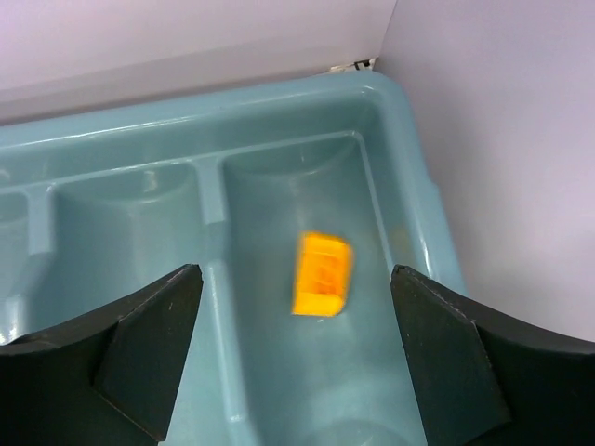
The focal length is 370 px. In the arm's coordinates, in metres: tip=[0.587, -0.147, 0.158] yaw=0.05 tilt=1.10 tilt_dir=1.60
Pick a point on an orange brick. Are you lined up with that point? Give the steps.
Orange brick: pixel (322, 274)
Going straight down, the gripper lands at: (291, 292)
Offset right in the picture ≈ 0.023 m
Offset up in the picture ≈ 0.013 m
Picture right, in the arm's axes = (cos(yaw), sin(yaw)) = (cos(0.05), sin(0.05)) = (0.999, 0.050)
Picture up, in the arm's axes = (-sin(yaw), cos(yaw)) = (-0.050, 0.999)
Move = offset right · picture right + offset up · picture up = 0.023 · (0.999, 0.050) + 0.013 · (-0.050, 0.999) = (0.022, 0.014) m
New position = tip + move = (0.587, -0.147) + (0.022, 0.014) = (0.609, -0.133) m
Length of the move = √(0.022² + 0.014²) = 0.026 m
Lined up (within 0.02 m)? 0.026 ≥ 0.02, so no
